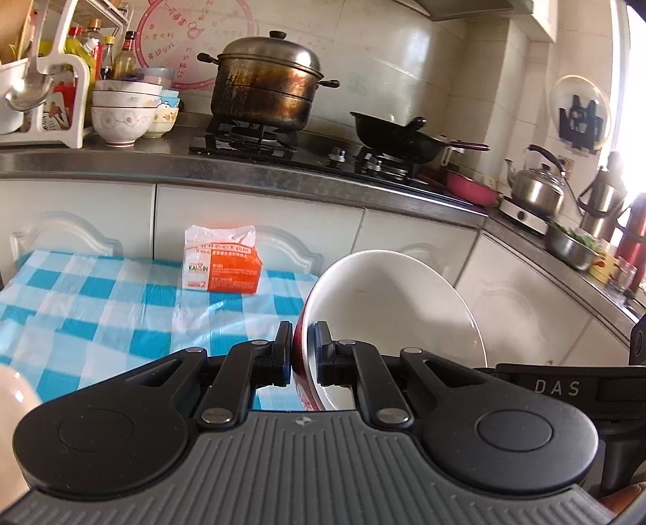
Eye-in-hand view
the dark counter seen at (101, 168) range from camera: 0.386m
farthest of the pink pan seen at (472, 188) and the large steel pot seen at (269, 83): the pink pan
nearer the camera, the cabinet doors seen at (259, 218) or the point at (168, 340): the point at (168, 340)
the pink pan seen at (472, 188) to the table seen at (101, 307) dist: 1.015m
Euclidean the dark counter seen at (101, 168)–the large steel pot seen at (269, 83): 0.386m
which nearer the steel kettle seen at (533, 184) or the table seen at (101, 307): the table
